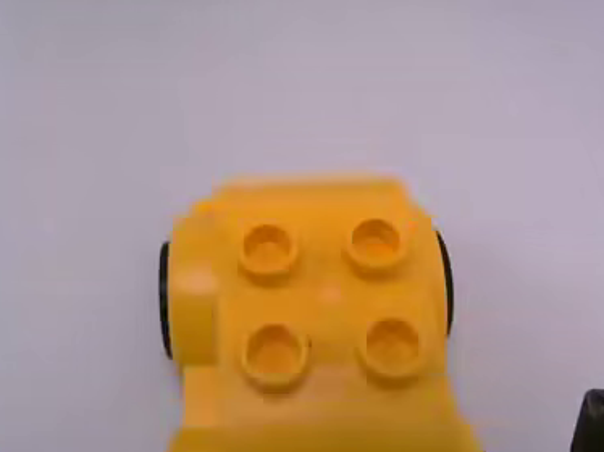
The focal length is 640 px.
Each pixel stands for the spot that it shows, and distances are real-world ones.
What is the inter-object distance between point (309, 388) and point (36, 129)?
0.14 m

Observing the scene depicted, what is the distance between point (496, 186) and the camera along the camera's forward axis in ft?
0.58

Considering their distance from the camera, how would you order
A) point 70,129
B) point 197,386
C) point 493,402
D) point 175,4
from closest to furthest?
1. point 197,386
2. point 493,402
3. point 70,129
4. point 175,4

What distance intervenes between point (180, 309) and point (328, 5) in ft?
0.50

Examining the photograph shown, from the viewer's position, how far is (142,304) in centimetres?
15.7

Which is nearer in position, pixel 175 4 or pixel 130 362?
pixel 130 362

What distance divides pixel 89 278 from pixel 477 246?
0.10 metres

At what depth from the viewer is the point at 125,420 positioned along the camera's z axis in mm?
142

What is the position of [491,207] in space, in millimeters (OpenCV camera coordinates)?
(51, -5, 174)

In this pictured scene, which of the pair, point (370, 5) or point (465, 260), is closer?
point (465, 260)

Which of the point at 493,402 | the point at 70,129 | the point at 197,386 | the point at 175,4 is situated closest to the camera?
the point at 197,386

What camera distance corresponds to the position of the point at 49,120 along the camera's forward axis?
188mm

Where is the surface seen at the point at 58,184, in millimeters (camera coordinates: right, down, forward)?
(-69, -12, 175)

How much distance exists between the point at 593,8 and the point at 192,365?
19.2cm

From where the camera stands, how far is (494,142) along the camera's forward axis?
187 mm

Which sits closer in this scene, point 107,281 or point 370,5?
point 107,281

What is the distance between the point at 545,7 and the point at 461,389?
14.2 cm

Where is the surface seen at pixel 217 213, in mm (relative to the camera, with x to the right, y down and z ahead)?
(-14, -2, 104)

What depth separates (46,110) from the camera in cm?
19.0

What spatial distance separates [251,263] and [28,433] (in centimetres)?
8.1

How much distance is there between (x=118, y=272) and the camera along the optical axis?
0.16m

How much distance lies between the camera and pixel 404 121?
7.48 inches

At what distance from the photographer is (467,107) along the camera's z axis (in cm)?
19.4
